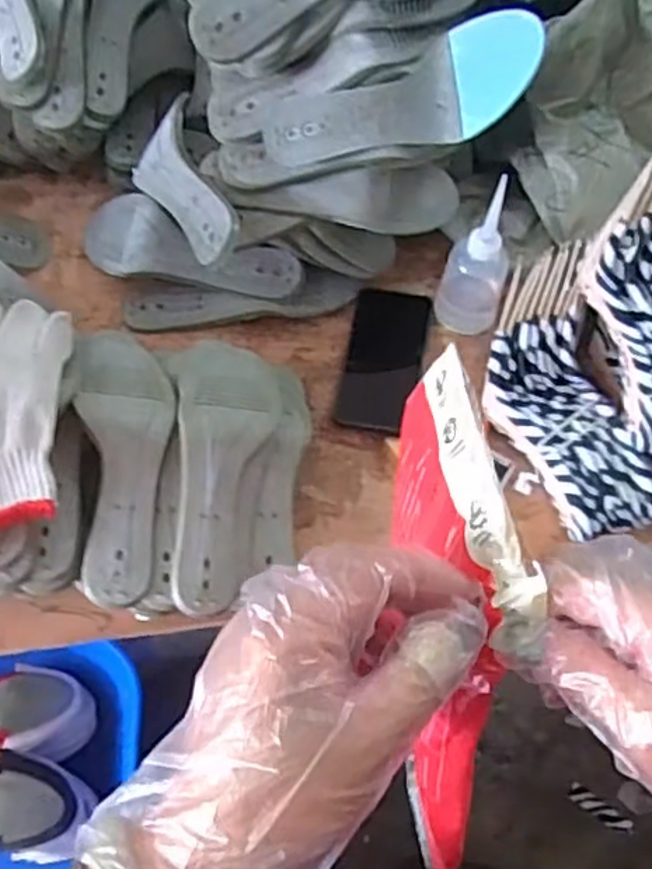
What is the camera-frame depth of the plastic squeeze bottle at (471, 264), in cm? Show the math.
Edges: (503, 173), (461, 335)
Actual size parallel to the image plane ≈ 15.7 cm
Apparent size = sqrt((503 - 461)^2 + (335 - 173)^2) = 167 px
Focal length ≈ 810 px
Distance from the camera = focal length * actual size / apparent size = 810 * 15.7 / 167 = 76.1 cm
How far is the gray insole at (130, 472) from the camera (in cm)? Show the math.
Edges: (123, 334), (123, 608)
Actual size parallel to the image plane ≈ 22.4 cm
Apparent size = 608 - 334 = 274 px
Distance from the camera = focal length * actual size / apparent size = 810 * 22.4 / 274 = 66.2 cm
